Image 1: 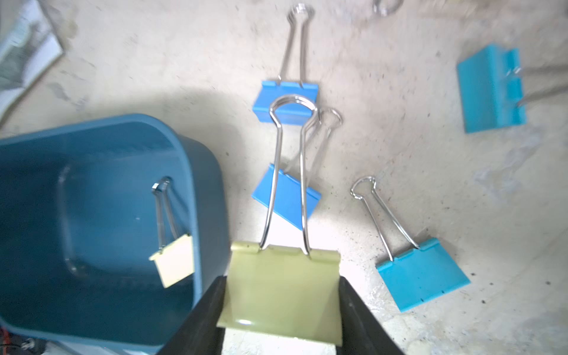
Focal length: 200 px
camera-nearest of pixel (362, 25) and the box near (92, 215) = pixel (362, 25)
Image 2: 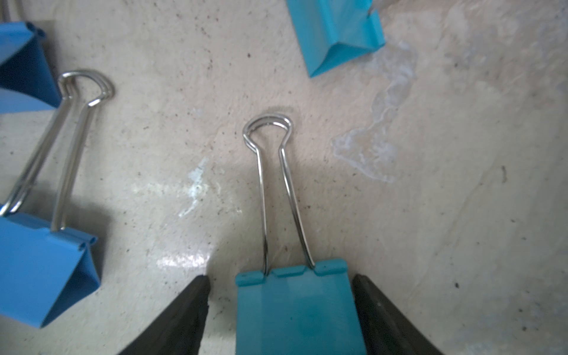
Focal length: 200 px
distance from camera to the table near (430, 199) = 3.7 inches
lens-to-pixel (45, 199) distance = 3.9 inches
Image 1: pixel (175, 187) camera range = 8.4 inches
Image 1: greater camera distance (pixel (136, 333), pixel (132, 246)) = pixel (132, 246)
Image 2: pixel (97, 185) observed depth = 3.8 inches
